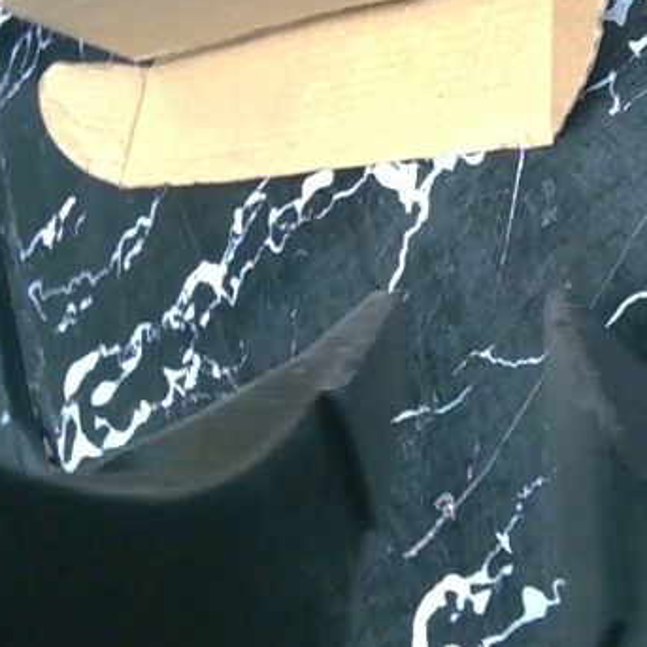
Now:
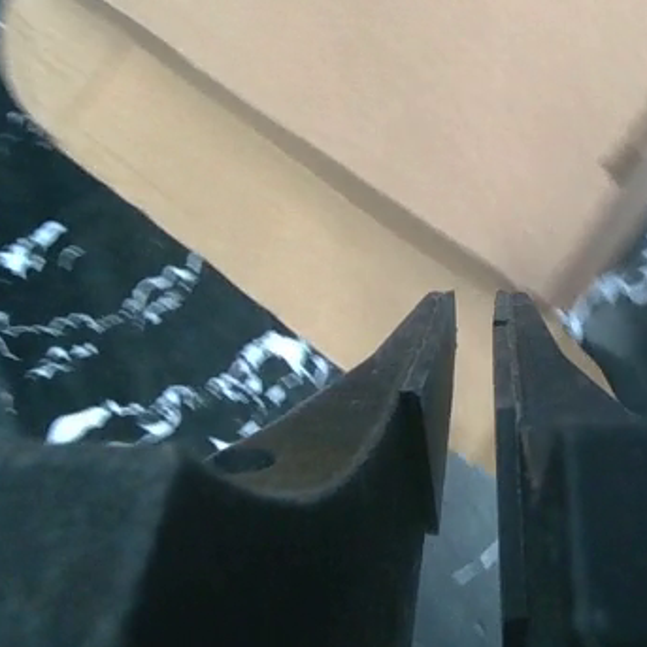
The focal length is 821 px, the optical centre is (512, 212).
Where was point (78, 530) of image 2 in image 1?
on the gripper
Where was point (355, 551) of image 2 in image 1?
on the gripper
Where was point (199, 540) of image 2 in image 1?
on the gripper
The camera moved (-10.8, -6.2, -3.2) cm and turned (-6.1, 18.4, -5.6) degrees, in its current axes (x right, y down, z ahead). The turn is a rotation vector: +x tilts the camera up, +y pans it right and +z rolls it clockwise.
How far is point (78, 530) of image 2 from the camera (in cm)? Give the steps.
Match in image 1: it moves with the camera, so can't triangulate
Depth ≈ 3.1 cm
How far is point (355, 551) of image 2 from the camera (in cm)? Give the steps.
Match in image 1: it moves with the camera, so can't triangulate
Depth ≈ 6.1 cm
